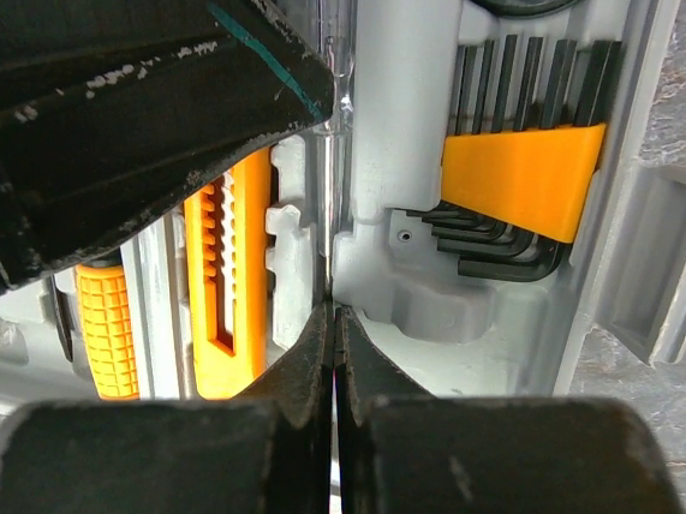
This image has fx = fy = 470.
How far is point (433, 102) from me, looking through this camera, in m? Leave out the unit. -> 0.114
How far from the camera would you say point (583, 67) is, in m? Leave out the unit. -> 0.105
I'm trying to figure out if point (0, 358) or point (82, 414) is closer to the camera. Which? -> point (82, 414)
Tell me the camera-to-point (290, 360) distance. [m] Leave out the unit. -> 0.098
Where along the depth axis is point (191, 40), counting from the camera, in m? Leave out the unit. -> 0.086
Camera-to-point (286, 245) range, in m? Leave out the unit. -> 0.136
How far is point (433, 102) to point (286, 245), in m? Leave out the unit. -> 0.056
